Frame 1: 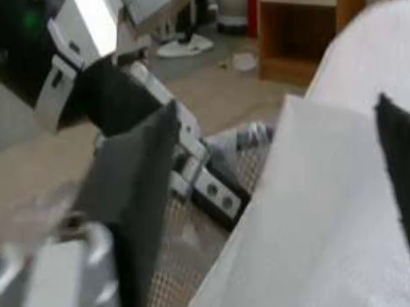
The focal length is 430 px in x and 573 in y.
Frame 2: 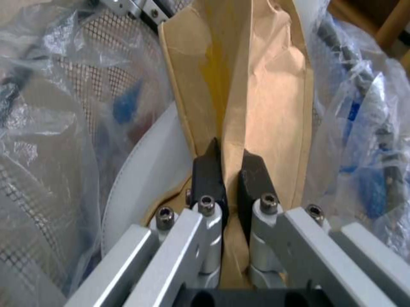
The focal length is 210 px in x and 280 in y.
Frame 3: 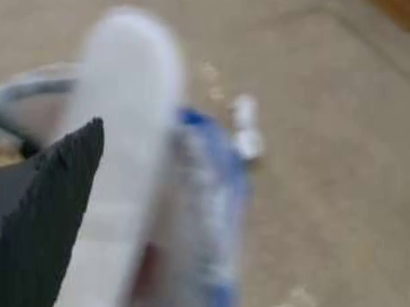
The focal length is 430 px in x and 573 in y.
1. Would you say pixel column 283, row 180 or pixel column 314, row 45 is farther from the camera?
pixel column 314, row 45
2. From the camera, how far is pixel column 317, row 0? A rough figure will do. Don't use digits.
one hundred fifty-one centimetres
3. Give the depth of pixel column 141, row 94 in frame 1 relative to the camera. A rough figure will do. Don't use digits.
twenty-two centimetres
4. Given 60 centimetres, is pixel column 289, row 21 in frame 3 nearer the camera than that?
no
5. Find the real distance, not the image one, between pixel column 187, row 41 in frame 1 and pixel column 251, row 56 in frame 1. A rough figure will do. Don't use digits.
fifty-two centimetres
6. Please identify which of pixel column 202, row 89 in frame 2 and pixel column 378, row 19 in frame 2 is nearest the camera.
pixel column 202, row 89 in frame 2
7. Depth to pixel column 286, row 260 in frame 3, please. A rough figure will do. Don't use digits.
eighty centimetres
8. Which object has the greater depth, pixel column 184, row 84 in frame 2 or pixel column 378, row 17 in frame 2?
pixel column 378, row 17 in frame 2
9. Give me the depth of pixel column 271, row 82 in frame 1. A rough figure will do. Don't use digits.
one hundred eighty-nine centimetres
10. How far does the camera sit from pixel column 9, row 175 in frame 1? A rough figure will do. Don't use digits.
one hundred thirty-three centimetres
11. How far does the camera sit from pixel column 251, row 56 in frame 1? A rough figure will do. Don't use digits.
two hundred eighteen centimetres
